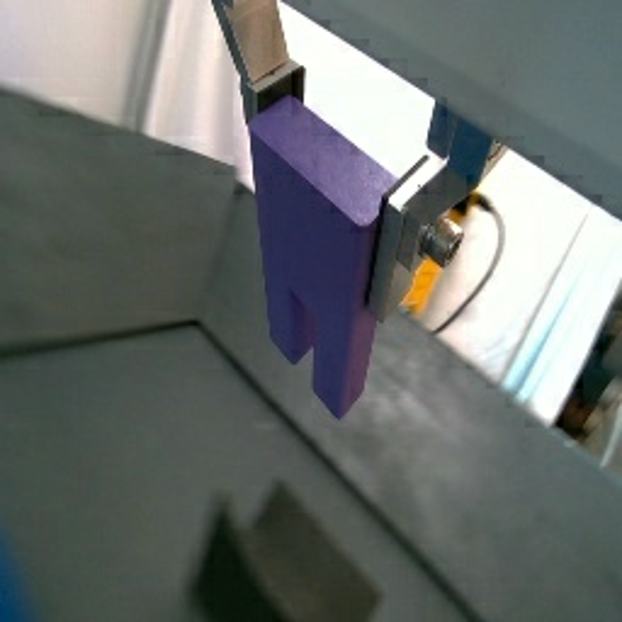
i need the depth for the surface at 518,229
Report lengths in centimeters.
around 57.2 cm
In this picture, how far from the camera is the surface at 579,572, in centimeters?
around 41.2 cm
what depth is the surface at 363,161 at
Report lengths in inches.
around 4.6 in
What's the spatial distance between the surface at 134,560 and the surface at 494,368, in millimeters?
around 528 mm
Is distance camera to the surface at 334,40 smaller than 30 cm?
no
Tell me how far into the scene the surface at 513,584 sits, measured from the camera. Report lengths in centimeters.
around 41.2 cm
